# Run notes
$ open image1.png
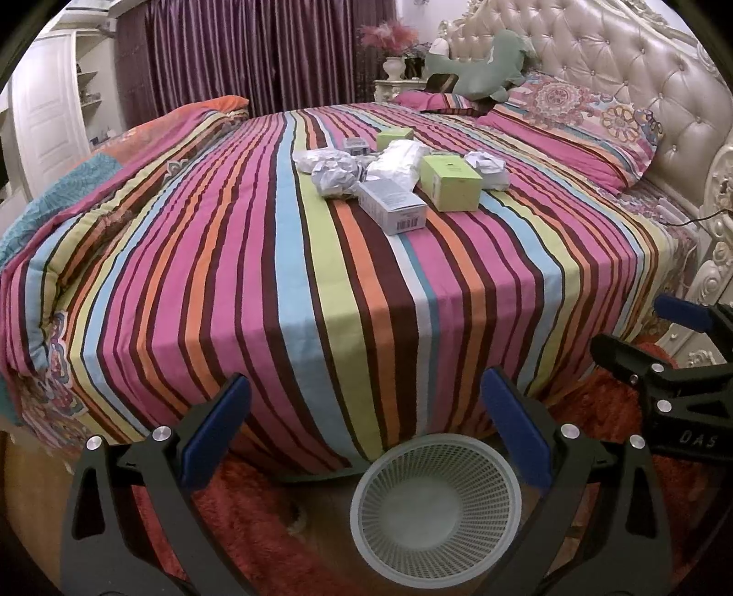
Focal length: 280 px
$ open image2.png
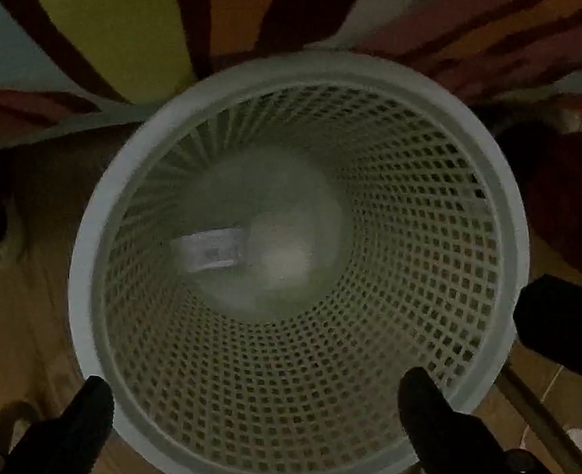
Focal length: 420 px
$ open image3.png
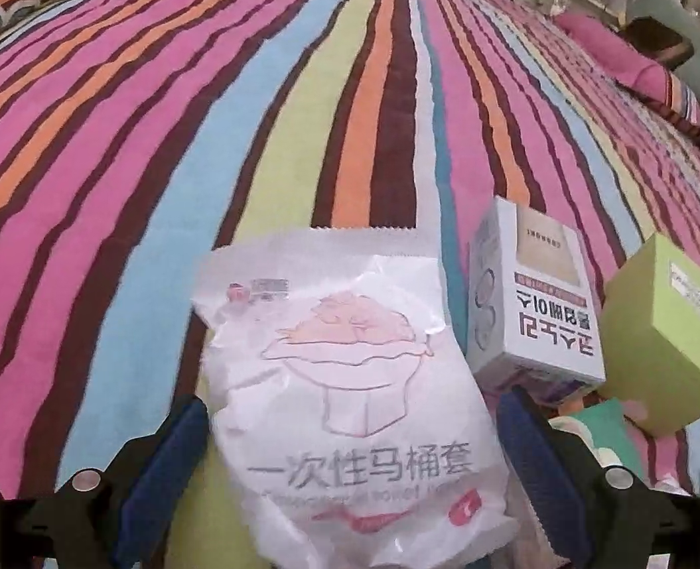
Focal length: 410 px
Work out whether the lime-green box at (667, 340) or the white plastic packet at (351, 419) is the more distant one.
The lime-green box
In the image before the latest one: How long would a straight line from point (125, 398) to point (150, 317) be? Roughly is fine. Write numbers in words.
Six centimetres
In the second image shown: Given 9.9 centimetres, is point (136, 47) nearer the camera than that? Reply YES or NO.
NO
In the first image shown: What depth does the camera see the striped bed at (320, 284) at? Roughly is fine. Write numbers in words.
Twenty-five centimetres
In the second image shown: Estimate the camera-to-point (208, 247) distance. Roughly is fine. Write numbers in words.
Thirty-one centimetres
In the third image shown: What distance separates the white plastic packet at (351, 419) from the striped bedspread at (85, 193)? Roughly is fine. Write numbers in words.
Fifteen centimetres
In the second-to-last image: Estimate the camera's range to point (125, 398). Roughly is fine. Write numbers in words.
Nineteen centimetres
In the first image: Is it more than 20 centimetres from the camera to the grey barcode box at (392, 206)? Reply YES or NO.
YES
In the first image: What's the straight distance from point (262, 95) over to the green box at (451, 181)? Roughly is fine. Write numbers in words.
Two hundred eighty centimetres
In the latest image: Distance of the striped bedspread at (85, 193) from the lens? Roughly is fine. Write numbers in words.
Fifteen centimetres
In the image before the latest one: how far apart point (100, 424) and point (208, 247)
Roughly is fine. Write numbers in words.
Twenty-three centimetres
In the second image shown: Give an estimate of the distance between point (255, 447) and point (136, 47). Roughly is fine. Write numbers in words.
Twenty-two centimetres
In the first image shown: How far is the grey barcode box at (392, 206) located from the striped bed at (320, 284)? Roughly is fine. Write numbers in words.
Eleven centimetres
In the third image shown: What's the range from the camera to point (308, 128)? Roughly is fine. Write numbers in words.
Twenty-one centimetres
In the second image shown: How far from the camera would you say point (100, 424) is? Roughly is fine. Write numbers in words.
Nine centimetres
